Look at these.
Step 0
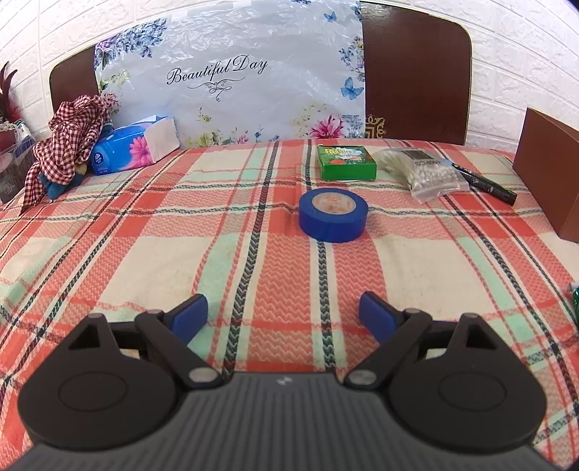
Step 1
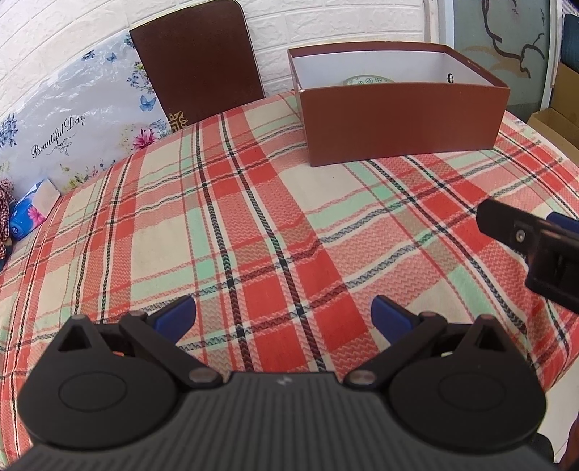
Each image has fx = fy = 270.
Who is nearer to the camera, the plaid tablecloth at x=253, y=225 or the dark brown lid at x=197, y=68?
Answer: plaid tablecloth
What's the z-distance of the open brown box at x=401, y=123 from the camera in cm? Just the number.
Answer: 26.7
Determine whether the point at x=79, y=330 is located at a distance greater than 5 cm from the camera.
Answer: Yes.
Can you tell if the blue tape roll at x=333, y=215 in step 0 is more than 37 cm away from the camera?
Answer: No.
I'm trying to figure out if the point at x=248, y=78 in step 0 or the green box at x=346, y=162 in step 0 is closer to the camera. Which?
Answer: green box at x=346, y=162 in step 0
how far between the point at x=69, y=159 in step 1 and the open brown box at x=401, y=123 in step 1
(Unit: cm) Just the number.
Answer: 61.8
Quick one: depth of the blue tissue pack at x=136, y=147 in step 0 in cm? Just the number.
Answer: 34.3
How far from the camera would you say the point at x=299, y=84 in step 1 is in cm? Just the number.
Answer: 24.8
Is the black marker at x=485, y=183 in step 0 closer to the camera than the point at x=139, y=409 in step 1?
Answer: No.
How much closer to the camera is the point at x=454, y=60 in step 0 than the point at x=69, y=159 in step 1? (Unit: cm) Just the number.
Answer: 11.5
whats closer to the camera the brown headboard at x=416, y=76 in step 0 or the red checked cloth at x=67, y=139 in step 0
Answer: red checked cloth
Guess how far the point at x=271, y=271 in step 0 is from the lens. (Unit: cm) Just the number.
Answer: 17.4
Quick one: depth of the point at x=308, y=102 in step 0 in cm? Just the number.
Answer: 38.9
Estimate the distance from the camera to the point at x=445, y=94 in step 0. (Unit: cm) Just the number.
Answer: 35.4
